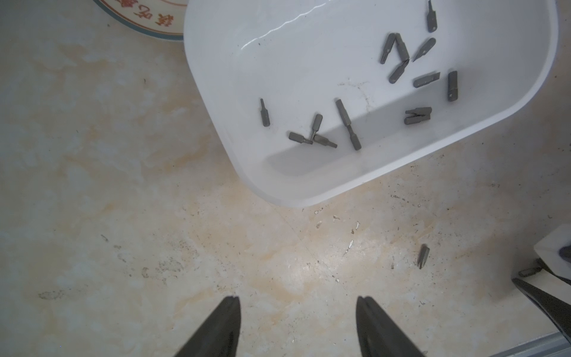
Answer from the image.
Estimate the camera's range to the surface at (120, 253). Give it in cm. Approximately 22.1cm.
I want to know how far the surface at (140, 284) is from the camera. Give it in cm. I'd estimate 22.6cm.
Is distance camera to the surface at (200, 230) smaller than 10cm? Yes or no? No
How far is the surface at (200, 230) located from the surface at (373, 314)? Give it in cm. Best guess: 19.1cm.
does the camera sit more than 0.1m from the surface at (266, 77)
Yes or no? Yes
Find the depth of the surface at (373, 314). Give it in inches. Looks like 3.0in.
